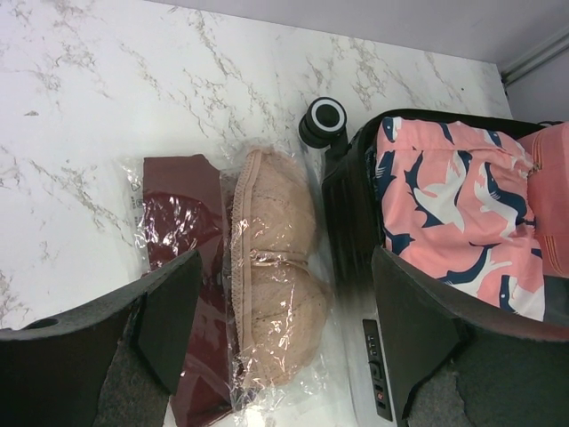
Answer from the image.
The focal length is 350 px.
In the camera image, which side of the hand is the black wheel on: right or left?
Right.
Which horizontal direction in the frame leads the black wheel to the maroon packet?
Left.
